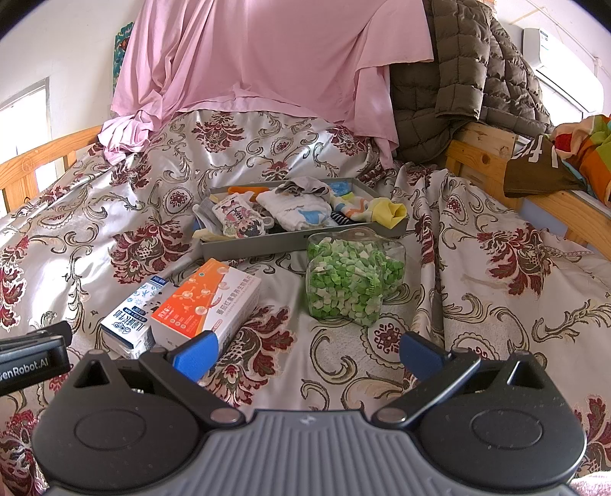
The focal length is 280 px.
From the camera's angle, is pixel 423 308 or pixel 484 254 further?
pixel 484 254

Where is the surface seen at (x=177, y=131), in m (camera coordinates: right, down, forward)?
(-0.391, -0.402, 0.711)

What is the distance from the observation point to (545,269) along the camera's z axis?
26.6cm

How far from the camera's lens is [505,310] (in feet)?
0.961

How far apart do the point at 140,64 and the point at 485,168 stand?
4.288 feet

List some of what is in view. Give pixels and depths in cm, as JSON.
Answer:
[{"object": "orange-and-white box", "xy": [208, 305], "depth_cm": 29.6}, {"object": "pink sheet", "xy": [267, 60], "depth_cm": 87.1}, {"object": "olive quilted jacket", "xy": [470, 73], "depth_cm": 52.2}, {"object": "cartoon-print pouch", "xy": [239, 219], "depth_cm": 43.6}, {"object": "blue-and-white milk carton", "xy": [132, 314], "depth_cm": 27.1}, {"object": "grey tray", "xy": [290, 241], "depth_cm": 43.6}]

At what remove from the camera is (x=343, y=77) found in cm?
91.9

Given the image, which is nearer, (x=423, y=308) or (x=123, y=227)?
(x=423, y=308)

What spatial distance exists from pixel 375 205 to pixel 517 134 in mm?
565

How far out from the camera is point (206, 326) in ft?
0.892

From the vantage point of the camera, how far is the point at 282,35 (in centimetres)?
82.6

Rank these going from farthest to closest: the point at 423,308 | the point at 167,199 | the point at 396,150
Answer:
the point at 396,150
the point at 167,199
the point at 423,308

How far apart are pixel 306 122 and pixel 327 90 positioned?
0.333 m

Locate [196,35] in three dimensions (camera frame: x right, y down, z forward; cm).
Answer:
(-44.7, -91.1, 77.3)

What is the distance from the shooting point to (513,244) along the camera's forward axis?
1.157 feet

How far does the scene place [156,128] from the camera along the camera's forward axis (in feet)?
2.607

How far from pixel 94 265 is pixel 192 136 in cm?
49.7

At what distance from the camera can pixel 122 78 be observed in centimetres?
80.6
